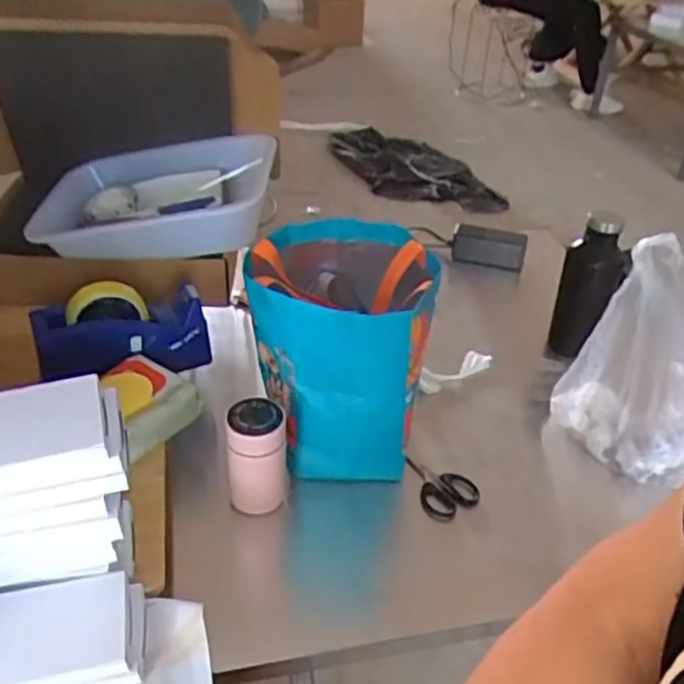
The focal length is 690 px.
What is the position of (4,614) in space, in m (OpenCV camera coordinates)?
(-0.301, 0.243, 0.616)

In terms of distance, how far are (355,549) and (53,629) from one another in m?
0.309

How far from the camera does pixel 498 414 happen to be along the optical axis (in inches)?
37.67

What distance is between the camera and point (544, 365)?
3.441 ft

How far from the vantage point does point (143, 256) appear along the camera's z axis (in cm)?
101.8

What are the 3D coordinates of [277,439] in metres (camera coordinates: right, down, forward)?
(-0.068, 0.103, 0.730)

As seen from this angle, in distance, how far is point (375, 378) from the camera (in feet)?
2.442

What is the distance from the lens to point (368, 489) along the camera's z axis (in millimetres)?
831

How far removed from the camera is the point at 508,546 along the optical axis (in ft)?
2.497

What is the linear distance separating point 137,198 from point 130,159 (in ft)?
0.320

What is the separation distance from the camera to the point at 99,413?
57.6 centimetres

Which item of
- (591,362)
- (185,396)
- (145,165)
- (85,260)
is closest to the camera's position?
(185,396)

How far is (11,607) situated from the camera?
616 millimetres

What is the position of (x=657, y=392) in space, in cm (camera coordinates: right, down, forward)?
(38.2, 6.2, 83.8)

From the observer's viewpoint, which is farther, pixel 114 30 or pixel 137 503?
pixel 114 30

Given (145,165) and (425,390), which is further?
(145,165)

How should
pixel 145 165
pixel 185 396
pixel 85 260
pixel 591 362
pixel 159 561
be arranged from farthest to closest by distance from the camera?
pixel 145 165 → pixel 85 260 → pixel 591 362 → pixel 185 396 → pixel 159 561

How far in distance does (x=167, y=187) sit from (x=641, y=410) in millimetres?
804

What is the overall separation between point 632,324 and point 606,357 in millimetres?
56

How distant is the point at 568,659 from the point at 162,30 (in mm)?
1179

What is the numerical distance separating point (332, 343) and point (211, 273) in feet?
1.196

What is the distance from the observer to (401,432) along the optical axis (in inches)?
31.25

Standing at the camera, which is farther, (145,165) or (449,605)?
(145,165)
